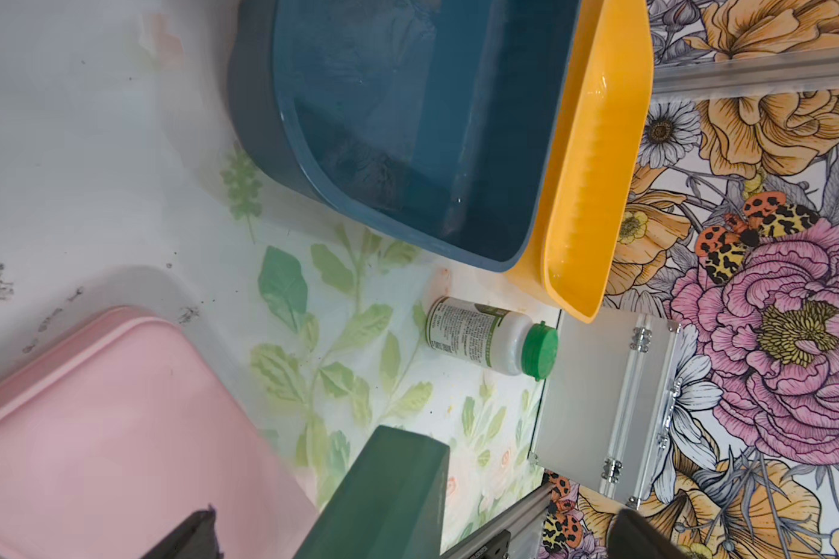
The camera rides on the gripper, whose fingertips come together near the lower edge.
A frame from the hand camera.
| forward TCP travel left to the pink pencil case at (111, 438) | 5.5 cm |
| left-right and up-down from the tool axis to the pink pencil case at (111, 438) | left: 11.8 cm / down: 2.5 cm |
